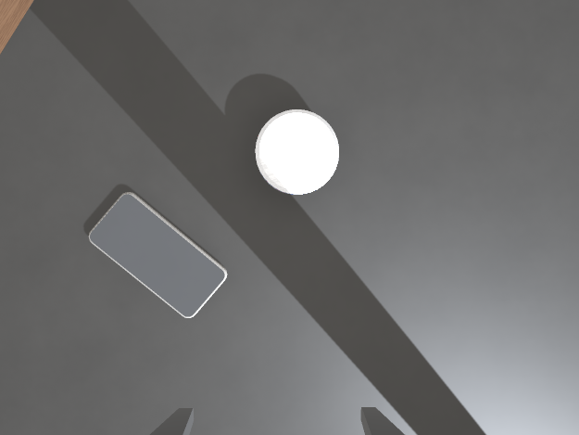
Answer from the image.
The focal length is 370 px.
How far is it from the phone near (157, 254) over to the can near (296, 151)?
approximately 18 cm

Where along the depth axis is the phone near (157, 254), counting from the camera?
approximately 39 cm

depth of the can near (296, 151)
approximately 37 cm

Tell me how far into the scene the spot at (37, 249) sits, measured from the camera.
approximately 39 cm

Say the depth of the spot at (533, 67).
approximately 41 cm

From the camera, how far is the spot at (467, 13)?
approximately 40 cm

